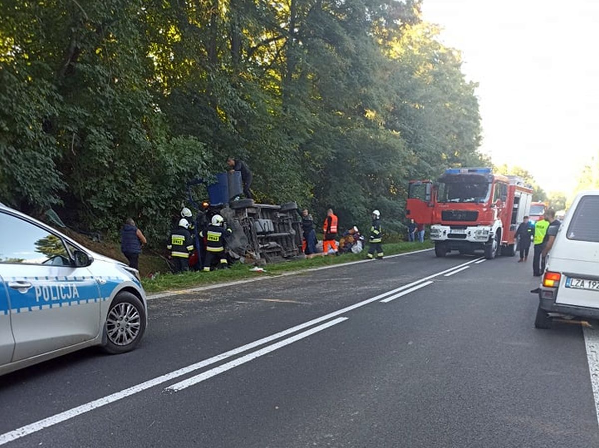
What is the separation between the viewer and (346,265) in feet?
50.5

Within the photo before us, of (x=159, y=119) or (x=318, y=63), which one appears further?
(x=318, y=63)

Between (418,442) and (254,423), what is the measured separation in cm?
115

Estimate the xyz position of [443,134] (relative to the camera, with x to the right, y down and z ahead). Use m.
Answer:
(9.75, -6.08, 34.91)

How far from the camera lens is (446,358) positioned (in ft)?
18.0

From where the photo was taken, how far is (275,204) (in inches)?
750

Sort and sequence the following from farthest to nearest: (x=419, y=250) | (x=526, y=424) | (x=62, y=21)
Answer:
(x=419, y=250), (x=62, y=21), (x=526, y=424)

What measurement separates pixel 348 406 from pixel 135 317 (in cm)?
262

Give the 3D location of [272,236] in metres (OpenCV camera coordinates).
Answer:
(-0.85, 0.39, 16.06)

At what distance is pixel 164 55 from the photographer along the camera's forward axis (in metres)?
16.4

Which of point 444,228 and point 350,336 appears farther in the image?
point 444,228

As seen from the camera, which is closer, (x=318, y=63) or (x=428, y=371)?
(x=428, y=371)

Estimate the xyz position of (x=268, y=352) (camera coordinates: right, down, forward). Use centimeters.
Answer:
(-33, 138, 556)

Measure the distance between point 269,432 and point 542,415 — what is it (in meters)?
2.13

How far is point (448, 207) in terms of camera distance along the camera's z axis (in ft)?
61.3

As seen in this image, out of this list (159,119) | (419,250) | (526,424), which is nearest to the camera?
(526,424)

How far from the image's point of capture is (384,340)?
6223mm

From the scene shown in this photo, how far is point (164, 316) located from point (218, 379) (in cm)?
290

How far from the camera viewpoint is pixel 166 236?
16.0 m

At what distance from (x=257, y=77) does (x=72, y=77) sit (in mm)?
7349

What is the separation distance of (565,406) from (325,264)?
11485mm

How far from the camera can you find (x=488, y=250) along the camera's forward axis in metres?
18.5

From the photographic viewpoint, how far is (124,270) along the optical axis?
555 cm
